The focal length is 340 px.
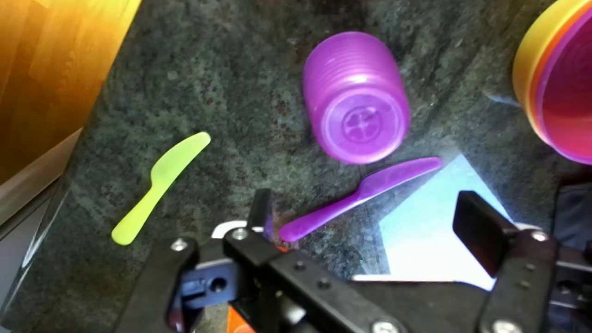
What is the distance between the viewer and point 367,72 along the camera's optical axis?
0.191m

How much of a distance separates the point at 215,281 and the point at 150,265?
0.024 meters

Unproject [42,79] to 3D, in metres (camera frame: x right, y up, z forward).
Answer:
(-0.953, 0.328, 1.264)

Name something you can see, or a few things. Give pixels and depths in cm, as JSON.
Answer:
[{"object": "purple knife", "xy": [368, 188], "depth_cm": 31.8}, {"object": "cup", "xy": [356, 99], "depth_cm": 19.0}, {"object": "floor", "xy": [60, 51], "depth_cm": 120.4}, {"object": "desk", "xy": [231, 83], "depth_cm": 27.5}]

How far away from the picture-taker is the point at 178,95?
0.282 metres

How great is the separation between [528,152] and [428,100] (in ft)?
0.350

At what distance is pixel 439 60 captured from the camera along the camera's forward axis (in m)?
0.258

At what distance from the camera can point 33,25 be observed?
1.160m

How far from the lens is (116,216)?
0.355m

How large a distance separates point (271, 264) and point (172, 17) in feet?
0.741

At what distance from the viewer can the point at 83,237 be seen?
1.225 ft

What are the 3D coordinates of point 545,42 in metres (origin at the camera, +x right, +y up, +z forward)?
(0.151, 0.077, 0.208)

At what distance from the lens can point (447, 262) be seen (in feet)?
1.222

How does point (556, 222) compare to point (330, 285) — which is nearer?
point (330, 285)

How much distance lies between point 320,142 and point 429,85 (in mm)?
118

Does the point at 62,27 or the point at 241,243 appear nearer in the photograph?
the point at 241,243

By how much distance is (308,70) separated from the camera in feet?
0.785
